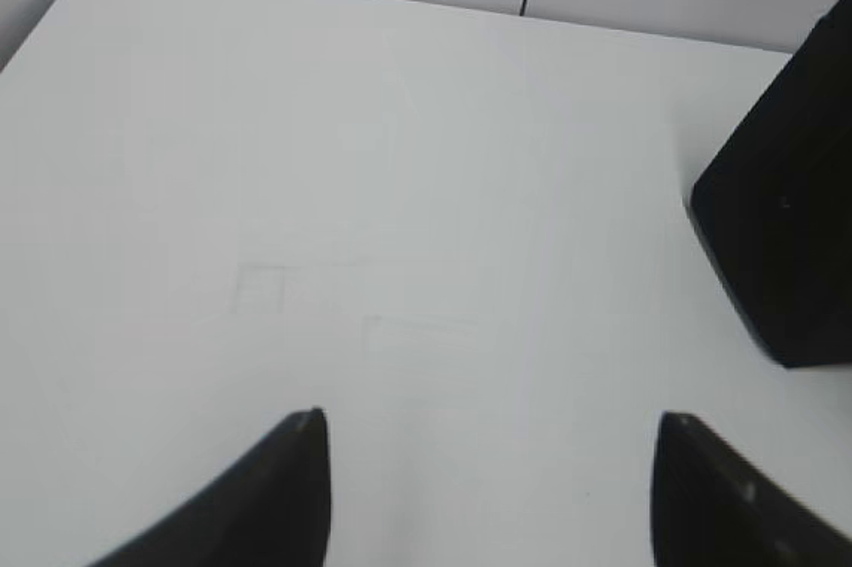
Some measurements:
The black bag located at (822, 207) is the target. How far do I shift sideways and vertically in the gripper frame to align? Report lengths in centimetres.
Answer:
19.1 cm to the right, 4.1 cm down
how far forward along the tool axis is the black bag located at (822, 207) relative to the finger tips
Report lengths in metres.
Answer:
~0.305 m
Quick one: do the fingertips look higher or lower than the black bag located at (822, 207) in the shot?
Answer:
lower
